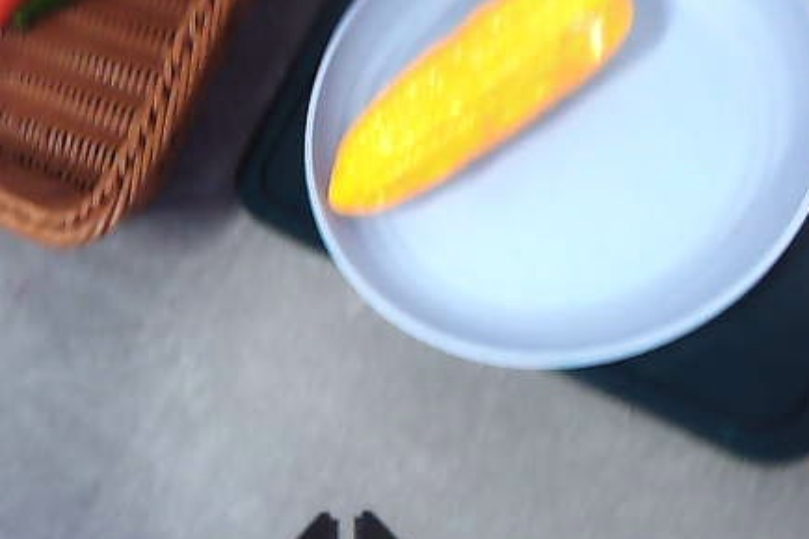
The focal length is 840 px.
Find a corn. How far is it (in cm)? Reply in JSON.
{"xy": [543, 32], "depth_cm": 31.1}
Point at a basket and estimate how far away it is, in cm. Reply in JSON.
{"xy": [43, 129], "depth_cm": 42.3}
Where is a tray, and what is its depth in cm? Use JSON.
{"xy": [763, 380], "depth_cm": 30.8}
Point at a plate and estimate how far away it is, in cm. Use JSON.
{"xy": [594, 240], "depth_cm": 33.6}
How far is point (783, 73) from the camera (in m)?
0.316
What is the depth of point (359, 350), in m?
0.360
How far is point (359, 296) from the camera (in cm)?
36.6
